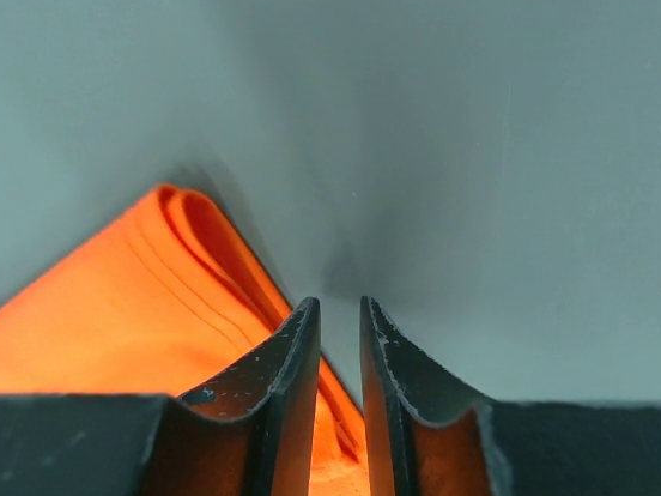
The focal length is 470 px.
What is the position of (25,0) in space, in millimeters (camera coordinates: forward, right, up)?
(151, -97, 79)

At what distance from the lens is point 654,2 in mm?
109

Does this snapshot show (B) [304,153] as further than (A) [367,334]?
Yes

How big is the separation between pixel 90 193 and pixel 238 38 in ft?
0.26

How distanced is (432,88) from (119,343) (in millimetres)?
138

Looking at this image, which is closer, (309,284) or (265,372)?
(265,372)

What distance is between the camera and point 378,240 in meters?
0.15

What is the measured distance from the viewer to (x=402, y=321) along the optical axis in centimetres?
15.4

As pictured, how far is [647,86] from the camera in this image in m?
0.12

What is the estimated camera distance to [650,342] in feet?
0.44

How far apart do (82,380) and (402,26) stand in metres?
0.17

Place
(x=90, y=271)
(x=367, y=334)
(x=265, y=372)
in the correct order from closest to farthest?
(x=265, y=372), (x=367, y=334), (x=90, y=271)

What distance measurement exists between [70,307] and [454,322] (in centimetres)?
13.5

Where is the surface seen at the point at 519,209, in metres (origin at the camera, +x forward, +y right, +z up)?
(0.133, 0.054, 0.011)

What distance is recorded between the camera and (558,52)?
118 millimetres

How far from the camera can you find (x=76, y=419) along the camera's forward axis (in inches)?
1.33

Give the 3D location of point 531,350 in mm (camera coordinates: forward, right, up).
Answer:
(146, 64, -32)

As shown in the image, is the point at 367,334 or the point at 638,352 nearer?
the point at 367,334

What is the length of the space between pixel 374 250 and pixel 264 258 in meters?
0.04

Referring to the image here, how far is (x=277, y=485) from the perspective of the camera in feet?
0.19

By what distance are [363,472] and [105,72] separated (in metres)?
0.16

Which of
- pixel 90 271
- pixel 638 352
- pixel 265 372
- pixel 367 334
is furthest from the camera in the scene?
pixel 90 271

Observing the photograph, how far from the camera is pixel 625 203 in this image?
125mm
